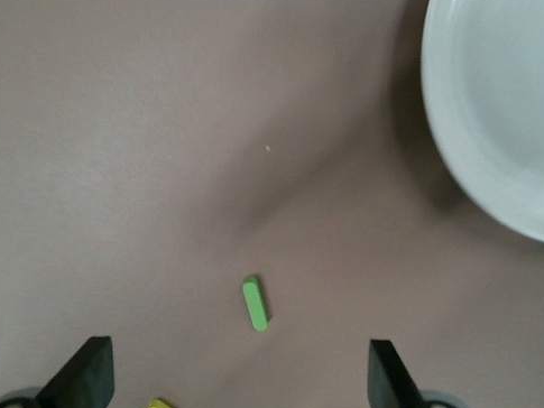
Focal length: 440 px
From the camera's perspective on the wrist, up or down to point at the plate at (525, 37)? Reply in plain English. -> Go up to aim at the plate.
Along the approach vector, what's the offset from the TCP to the plate? (in centimetres) Reply in plain English. -> Approx. 6.5 centimeters.
The gripper needs to line up with the plate; what side-to-side move does that take? (in centimetres) Reply in plain English. -> Best guess: 13.7 centimeters right.
